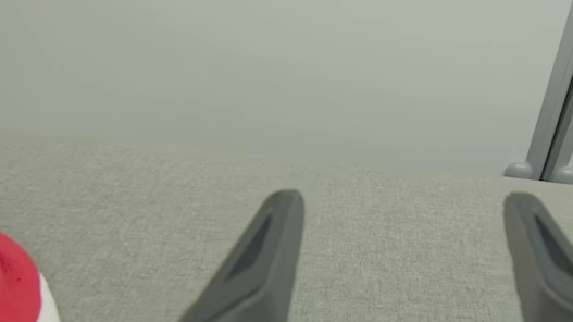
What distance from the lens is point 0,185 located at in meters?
0.393

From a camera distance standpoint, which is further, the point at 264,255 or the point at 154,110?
the point at 154,110

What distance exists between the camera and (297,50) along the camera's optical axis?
0.685 metres

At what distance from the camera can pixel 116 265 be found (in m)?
0.308

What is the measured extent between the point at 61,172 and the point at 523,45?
51.5 cm

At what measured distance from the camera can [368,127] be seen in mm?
715

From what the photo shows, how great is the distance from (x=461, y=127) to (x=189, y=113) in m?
0.361

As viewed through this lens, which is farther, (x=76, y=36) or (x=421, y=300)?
(x=76, y=36)

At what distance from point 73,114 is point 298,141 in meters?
0.295

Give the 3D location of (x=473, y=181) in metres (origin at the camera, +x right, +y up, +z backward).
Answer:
(0.150, -0.016, -0.412)

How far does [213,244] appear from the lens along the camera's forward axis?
0.324 m

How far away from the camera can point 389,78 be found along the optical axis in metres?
0.677

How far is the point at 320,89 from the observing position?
0.703 metres

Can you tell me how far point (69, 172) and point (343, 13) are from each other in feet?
1.224

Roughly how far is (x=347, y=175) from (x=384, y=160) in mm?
332

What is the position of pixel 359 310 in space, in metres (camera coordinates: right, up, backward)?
(0.037, -0.076, -0.269)

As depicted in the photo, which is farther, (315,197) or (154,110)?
(154,110)

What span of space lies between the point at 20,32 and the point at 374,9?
0.437 m

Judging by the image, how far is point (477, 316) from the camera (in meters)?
0.263

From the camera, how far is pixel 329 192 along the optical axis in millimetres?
387

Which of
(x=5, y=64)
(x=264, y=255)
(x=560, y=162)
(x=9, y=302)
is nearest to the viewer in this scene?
(x=264, y=255)

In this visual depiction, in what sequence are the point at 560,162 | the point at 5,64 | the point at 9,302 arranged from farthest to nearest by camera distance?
the point at 5,64 → the point at 560,162 → the point at 9,302

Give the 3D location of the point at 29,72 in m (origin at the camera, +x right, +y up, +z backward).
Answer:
(-0.316, 0.113, -0.769)
